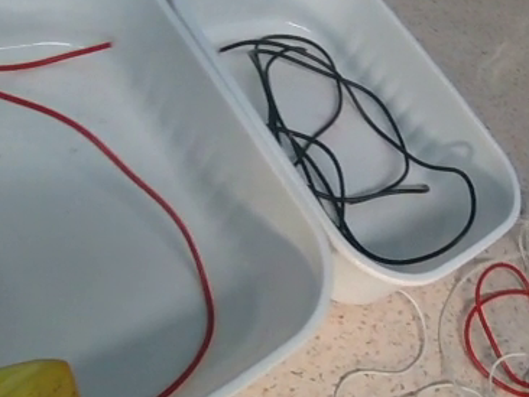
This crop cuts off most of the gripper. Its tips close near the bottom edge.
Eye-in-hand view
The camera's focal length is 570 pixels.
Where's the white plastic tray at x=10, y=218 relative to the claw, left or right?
Left!

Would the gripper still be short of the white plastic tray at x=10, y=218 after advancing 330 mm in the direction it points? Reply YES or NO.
NO

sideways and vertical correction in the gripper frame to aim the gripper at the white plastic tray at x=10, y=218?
Left: 167 mm; down: 63 mm

